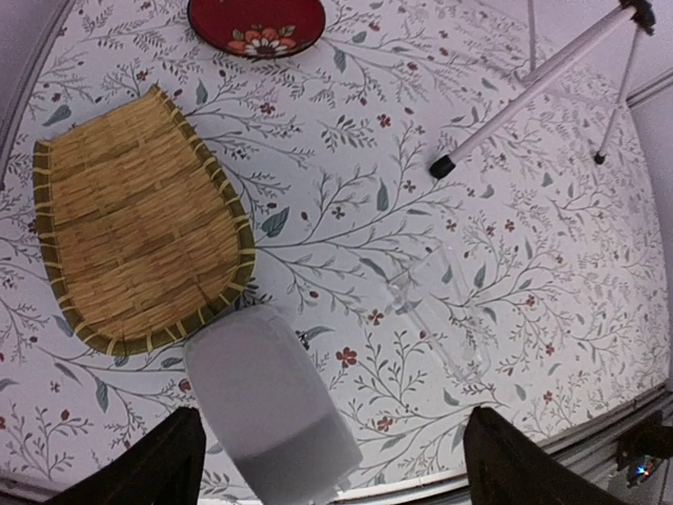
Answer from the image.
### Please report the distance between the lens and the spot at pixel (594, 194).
19.2 in.

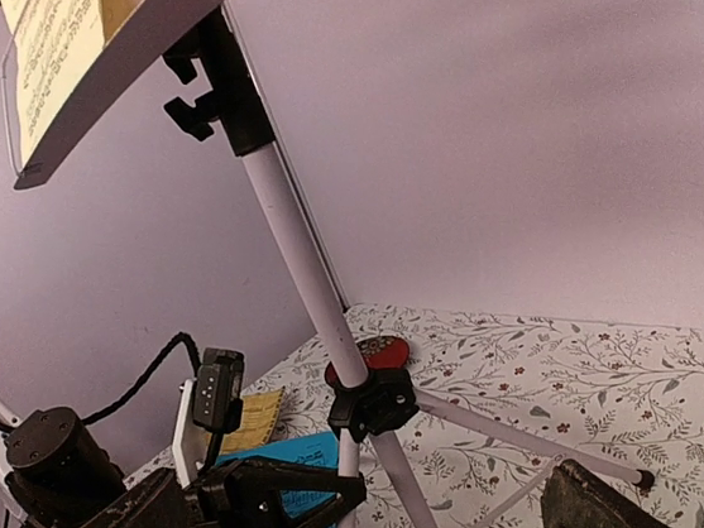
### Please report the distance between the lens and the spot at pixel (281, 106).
35.2 in.

